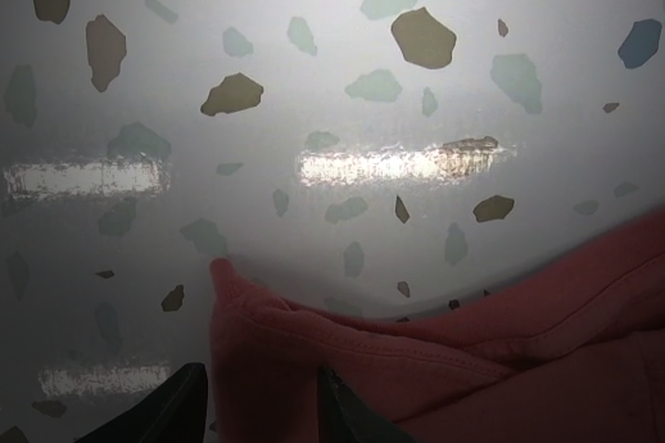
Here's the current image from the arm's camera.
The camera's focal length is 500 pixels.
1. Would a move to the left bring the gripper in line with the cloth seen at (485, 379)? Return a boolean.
False
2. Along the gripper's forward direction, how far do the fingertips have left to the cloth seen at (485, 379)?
Around 8 mm.
